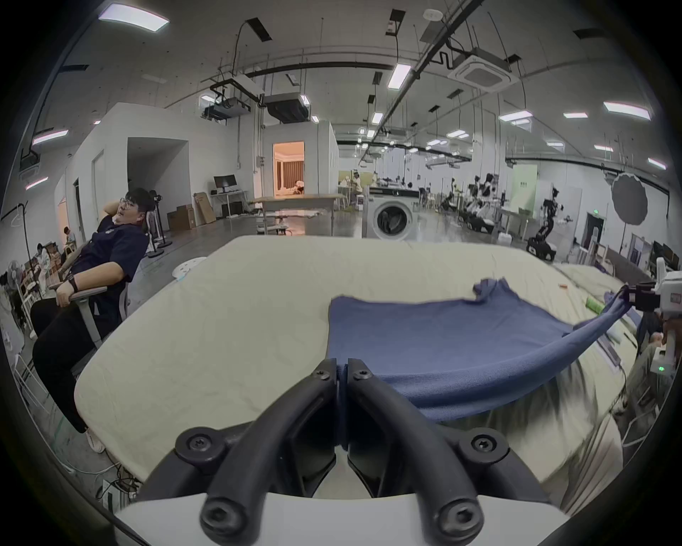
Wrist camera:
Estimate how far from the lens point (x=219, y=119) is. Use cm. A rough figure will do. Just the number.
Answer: 432
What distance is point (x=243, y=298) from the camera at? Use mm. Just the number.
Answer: 508
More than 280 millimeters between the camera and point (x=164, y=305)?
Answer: yes
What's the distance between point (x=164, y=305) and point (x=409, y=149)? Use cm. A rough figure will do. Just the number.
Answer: 868
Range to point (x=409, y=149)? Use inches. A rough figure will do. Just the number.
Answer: 265
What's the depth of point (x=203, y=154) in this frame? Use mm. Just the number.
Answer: 3938
